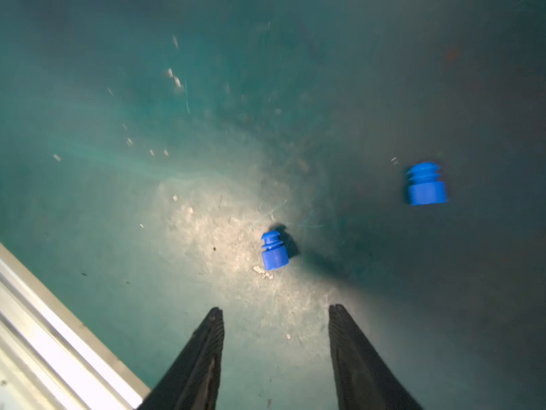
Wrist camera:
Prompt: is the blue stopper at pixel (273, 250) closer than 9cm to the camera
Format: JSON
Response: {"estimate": false}

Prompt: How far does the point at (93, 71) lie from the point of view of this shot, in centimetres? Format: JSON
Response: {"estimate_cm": 18.0}

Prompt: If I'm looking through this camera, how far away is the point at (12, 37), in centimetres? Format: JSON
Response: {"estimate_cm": 19.6}

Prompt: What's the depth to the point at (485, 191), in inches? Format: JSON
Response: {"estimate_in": 5.0}

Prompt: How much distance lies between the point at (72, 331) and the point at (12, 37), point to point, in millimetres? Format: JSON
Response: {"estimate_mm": 247}

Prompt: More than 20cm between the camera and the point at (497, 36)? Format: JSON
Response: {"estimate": false}

